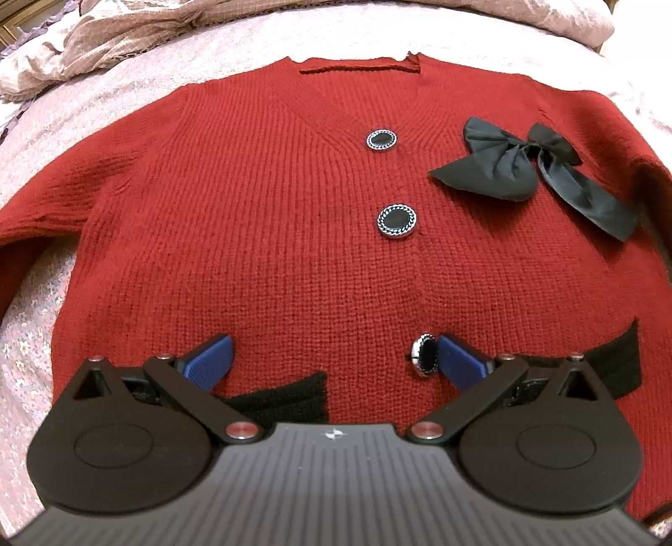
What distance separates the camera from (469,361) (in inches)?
3.98

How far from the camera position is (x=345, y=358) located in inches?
5.38

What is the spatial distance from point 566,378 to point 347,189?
5.87 inches

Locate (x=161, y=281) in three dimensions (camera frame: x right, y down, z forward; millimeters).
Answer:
(-94, 10, 151)

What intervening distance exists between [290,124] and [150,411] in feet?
0.70

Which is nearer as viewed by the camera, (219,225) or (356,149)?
(219,225)

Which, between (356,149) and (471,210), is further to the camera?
(356,149)

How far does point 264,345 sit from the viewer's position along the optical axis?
0.455 ft

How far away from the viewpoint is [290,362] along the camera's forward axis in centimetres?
13.6

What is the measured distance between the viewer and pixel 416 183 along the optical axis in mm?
183

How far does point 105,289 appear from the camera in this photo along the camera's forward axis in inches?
5.61

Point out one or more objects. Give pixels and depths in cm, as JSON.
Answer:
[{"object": "lowest button", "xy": [424, 357], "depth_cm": 13.2}, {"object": "red knit cardigan", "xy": [273, 201], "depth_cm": 17.8}, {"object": "black bow", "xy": [521, 167], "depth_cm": 19.1}]

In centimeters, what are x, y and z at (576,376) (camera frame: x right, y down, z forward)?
(7.6, 3.5, 7.2)

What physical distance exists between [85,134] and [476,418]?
43.9cm

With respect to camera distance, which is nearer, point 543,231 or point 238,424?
point 238,424

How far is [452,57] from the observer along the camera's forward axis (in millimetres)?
317

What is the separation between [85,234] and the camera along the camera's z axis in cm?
16.1

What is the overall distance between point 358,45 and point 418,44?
0.279 ft
